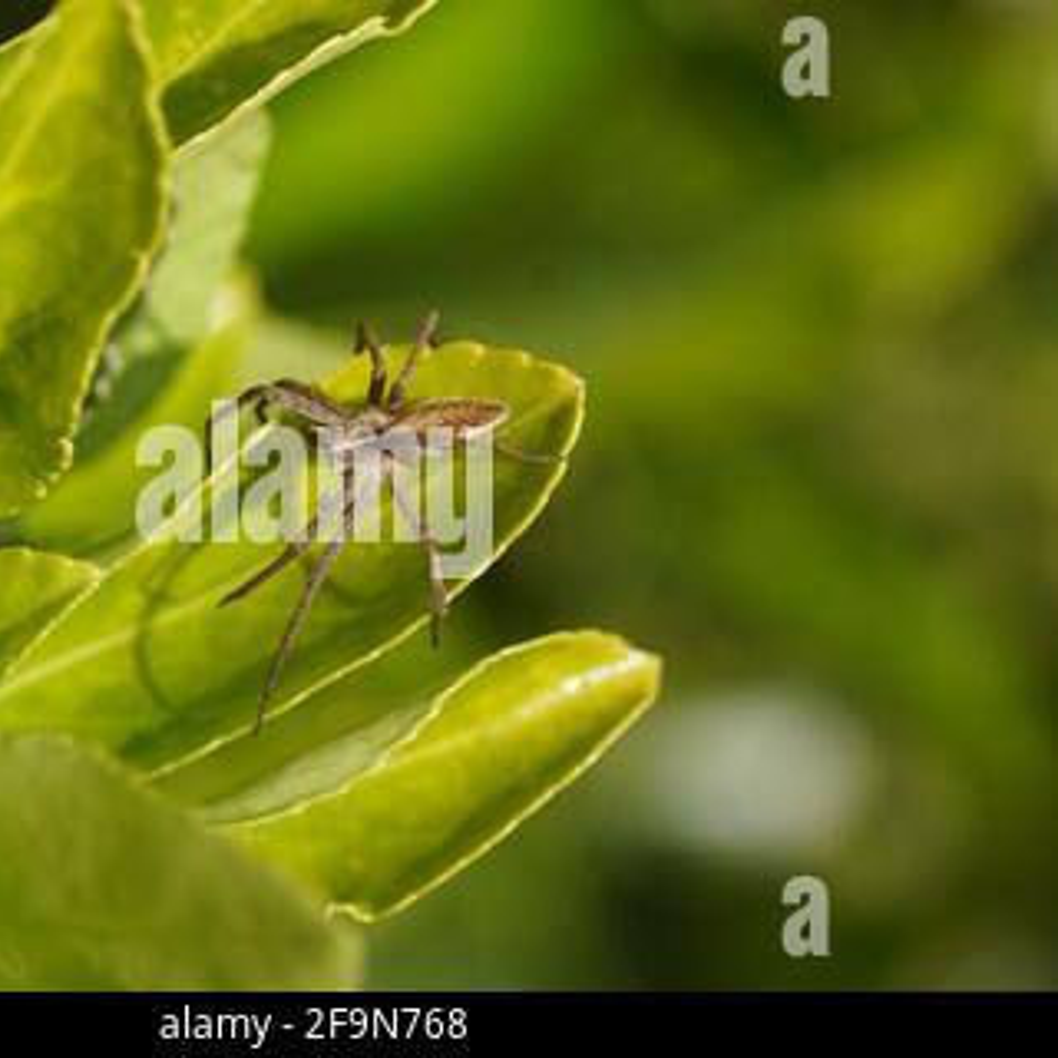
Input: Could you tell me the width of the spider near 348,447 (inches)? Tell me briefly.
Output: About 0.8 in.
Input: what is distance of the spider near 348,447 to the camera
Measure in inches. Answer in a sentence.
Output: The camera is 10.5 in from the spider near 348,447.
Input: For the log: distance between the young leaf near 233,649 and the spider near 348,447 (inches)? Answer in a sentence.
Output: It comes to 0.6 in.
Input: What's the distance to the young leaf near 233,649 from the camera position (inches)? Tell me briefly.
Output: Maybe 10.3 in.
